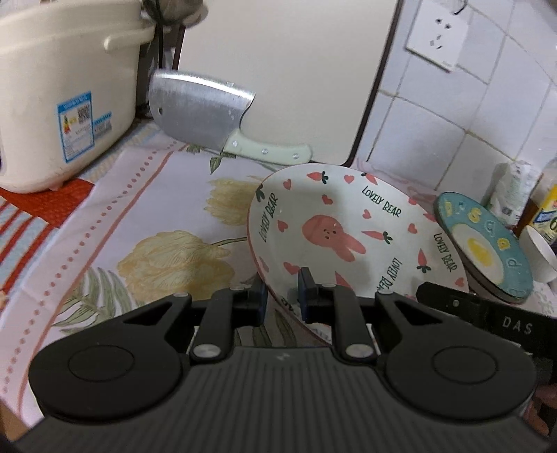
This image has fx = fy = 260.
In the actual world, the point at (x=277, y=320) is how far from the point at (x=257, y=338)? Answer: 0.02 meters
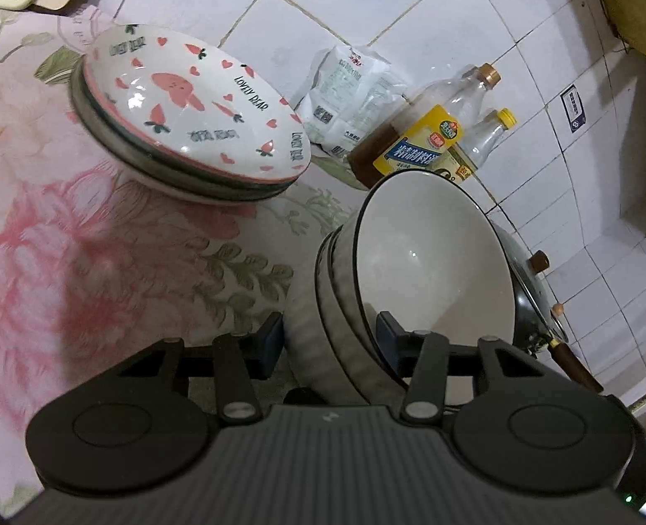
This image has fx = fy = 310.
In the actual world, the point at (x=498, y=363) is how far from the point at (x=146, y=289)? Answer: 0.15 meters
